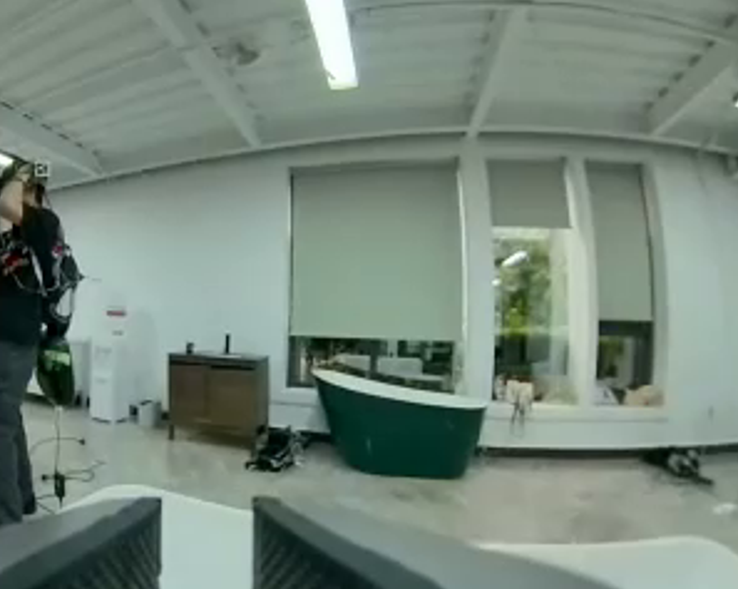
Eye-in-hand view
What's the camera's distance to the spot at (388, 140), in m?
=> 3.505
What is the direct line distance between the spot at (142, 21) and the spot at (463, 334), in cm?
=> 333.3
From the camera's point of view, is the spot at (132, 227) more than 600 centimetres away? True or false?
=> false
